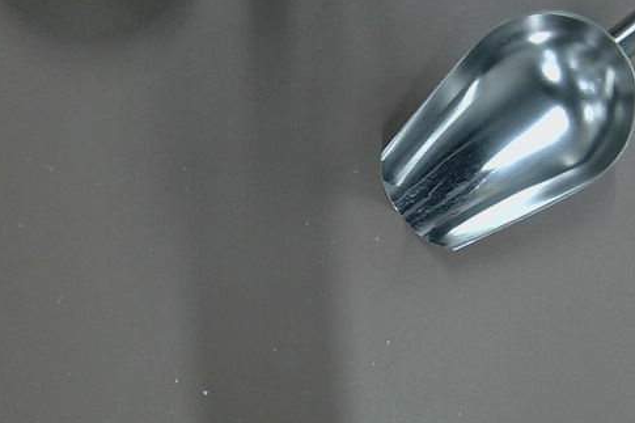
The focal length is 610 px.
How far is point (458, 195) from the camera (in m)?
0.350
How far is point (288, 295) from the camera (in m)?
0.374
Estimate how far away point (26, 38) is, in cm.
37.5
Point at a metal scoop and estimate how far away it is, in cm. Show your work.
Position in the image: (516, 128)
Edge pixels: (559, 12), (625, 144)
Span in pixels = sqrt((625 - 559)^2 + (144 - 12)^2) = 148 px
Physical span ≈ 7.9 cm
Depth = focal length * physical span / span in pixels = 610 * 7.9 / 148 = 32.6 cm
